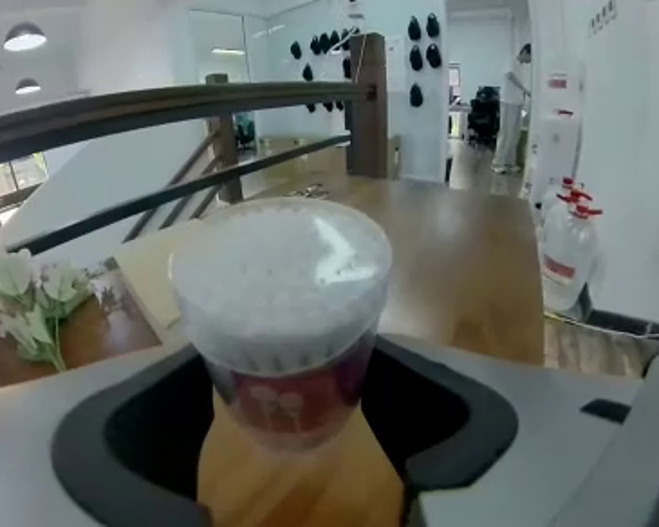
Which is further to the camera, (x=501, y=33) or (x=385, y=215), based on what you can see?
(x=501, y=33)

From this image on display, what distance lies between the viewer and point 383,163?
1.484 m

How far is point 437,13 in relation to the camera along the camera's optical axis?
211.1 cm

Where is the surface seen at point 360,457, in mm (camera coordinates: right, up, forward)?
(25, -137, 182)

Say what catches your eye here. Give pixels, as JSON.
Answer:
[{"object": "container", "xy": [286, 370]}, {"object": "lid", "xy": [280, 257]}]

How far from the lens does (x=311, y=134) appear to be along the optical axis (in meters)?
3.629

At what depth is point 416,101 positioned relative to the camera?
2782 mm

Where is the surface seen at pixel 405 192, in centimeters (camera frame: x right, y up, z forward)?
(18.7, 16.8, 64.7)

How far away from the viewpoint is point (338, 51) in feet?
9.266

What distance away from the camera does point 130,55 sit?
7.473 feet

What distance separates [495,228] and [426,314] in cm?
27.6

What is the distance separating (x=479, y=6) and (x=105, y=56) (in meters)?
7.485

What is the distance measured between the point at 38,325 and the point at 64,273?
89 millimetres

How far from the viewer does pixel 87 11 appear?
214.3 cm

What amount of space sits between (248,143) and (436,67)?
143.99 inches

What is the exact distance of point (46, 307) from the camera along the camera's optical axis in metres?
0.240

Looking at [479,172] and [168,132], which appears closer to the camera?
[168,132]

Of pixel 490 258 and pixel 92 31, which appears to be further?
pixel 92 31
